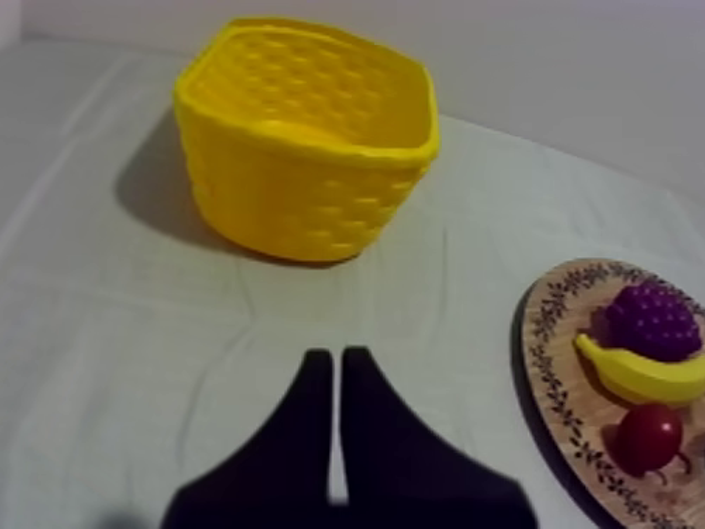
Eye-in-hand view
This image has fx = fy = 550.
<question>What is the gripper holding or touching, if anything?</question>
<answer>Nothing</answer>
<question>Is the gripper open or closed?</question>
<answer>The gripper is almost closed, with only a narrow gap between its fingertips.</answer>
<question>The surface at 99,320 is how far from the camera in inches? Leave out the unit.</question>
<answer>12.8</answer>
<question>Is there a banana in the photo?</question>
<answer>Yes, there is a yellow banana, which looks like a toy, on the round wooden board.</answer>
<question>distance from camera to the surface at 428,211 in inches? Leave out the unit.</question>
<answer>20.8</answer>
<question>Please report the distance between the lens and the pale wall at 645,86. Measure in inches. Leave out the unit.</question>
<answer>26.2</answer>
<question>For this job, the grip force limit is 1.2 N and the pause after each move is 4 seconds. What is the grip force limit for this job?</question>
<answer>The grip force limit is 1.2 N.</answer>
